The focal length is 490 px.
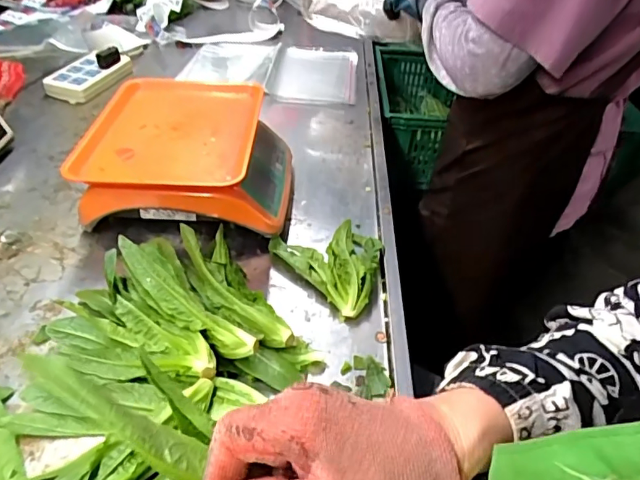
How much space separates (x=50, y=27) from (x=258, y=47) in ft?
1.753

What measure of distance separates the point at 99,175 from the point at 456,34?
0.505m

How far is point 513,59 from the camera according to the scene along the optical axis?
0.596 metres

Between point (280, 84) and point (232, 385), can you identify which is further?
point (280, 84)

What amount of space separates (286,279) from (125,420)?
415 mm

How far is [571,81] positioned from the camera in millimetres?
635

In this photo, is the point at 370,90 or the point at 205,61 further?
the point at 205,61

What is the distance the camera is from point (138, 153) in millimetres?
665

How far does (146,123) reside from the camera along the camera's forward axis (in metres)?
0.712

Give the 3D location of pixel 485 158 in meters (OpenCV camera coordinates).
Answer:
(0.258, -0.127, 0.757)

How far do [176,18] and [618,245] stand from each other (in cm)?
123.3

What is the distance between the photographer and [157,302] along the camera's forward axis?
565mm

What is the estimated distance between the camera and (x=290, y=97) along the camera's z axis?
1018 millimetres

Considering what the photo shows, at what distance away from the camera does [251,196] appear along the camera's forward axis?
66.9 centimetres

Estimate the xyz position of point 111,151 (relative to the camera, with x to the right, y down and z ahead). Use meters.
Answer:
(-0.282, -0.120, 0.658)

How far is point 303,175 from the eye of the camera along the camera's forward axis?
33.07 inches

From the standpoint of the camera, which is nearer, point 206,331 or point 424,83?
point 206,331

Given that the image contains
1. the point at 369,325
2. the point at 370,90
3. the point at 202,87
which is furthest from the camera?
the point at 370,90

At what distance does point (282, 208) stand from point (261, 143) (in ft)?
0.384

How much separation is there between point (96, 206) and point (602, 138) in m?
0.733

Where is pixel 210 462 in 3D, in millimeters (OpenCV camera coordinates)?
(-55, 112, 244)

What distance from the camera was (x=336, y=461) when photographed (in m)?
0.225

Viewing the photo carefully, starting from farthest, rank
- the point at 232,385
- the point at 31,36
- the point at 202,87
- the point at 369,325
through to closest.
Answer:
the point at 31,36 → the point at 202,87 → the point at 369,325 → the point at 232,385
